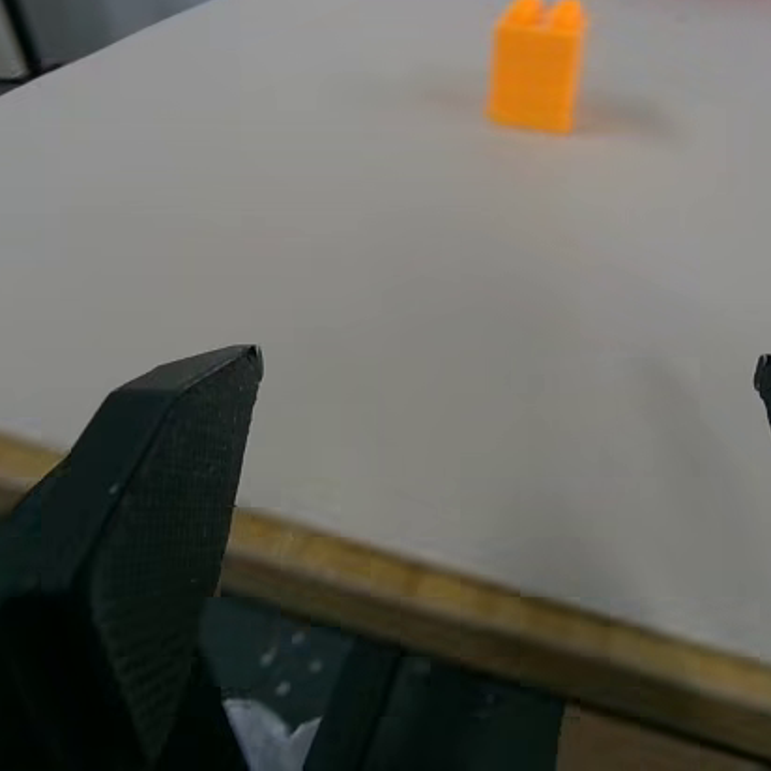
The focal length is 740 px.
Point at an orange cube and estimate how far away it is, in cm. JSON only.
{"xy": [536, 60], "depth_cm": 25.5}
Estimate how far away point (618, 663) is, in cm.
11.9
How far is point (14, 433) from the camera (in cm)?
15.3
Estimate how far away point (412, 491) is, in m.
0.139
